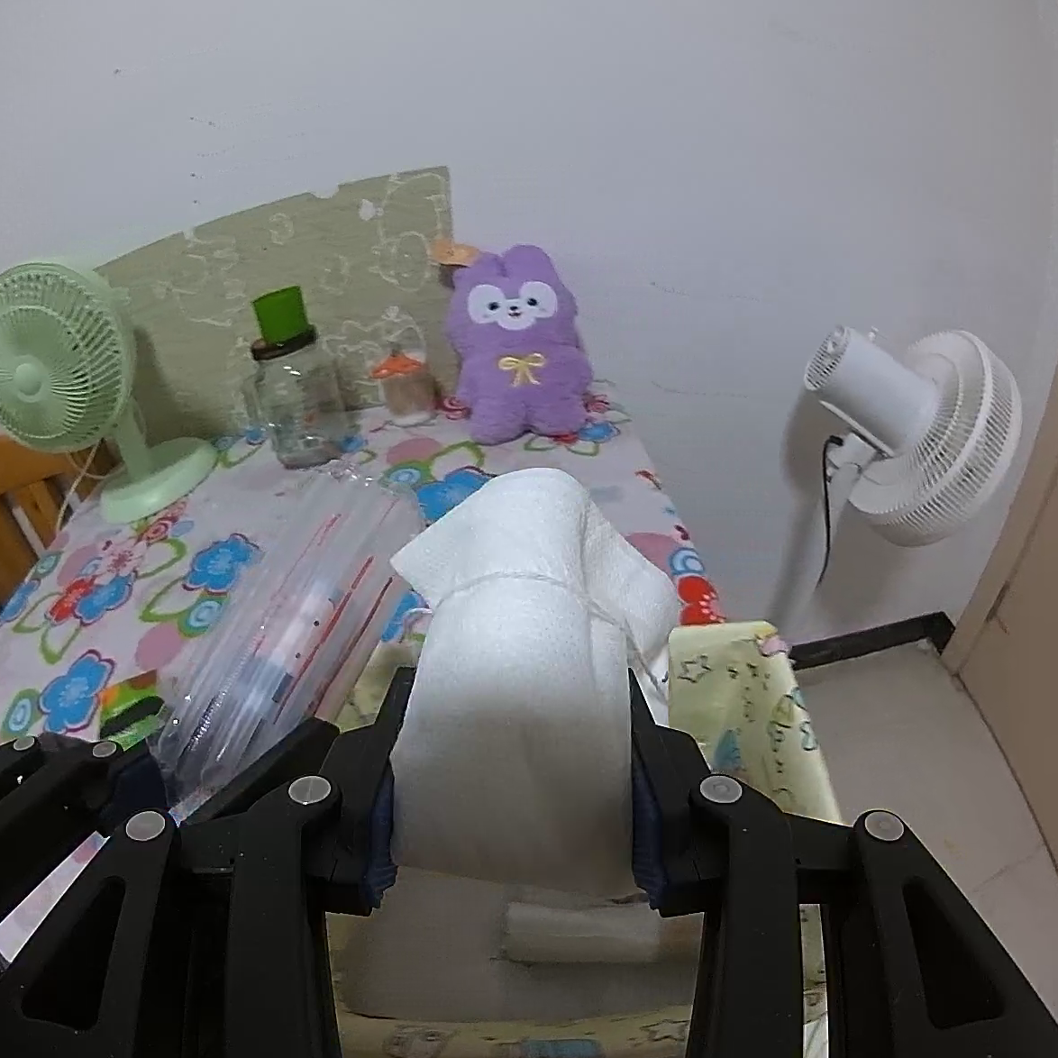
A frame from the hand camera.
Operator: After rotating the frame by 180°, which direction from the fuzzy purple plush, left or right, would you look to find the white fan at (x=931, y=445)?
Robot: left
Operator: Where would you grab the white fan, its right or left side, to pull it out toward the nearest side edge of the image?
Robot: right
